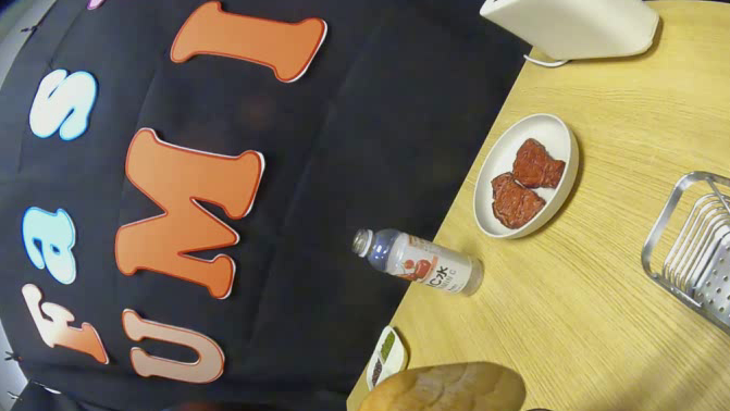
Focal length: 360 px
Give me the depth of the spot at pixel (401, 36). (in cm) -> 58.9 cm
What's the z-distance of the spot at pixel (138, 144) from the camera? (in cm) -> 61.0 cm
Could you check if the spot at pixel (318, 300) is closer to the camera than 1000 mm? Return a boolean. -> True
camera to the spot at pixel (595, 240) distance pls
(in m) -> 0.304 m
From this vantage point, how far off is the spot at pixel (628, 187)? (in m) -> 0.282 m
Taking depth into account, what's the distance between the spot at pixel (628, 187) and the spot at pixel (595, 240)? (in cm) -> 7.5 cm
